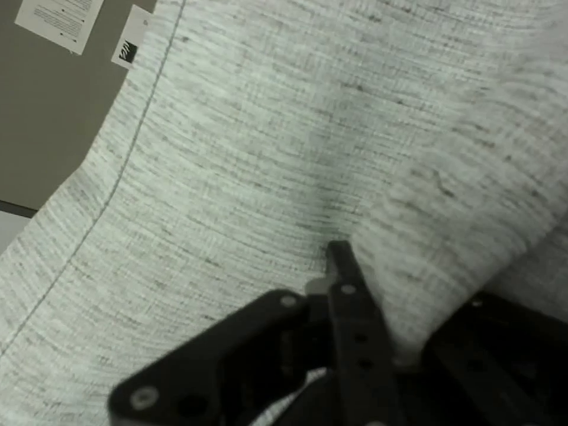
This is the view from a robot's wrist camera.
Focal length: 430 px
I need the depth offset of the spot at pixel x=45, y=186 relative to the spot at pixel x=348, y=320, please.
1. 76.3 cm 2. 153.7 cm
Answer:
2
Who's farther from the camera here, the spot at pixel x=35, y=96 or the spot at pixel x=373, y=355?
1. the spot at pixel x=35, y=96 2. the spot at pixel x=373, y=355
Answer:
1
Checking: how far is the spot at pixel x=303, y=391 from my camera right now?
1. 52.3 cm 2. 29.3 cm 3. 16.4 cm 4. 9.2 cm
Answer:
4
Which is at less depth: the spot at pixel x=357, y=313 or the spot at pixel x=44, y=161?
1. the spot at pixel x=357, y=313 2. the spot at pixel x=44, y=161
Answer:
1
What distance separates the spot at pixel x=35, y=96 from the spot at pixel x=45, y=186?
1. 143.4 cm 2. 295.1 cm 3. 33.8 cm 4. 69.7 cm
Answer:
3
